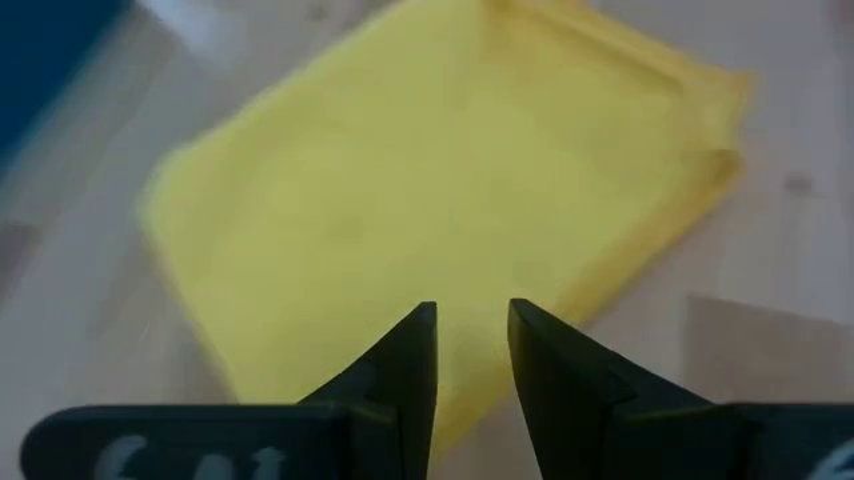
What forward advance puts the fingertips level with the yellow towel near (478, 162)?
6.4 cm

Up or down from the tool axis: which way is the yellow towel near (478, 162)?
up

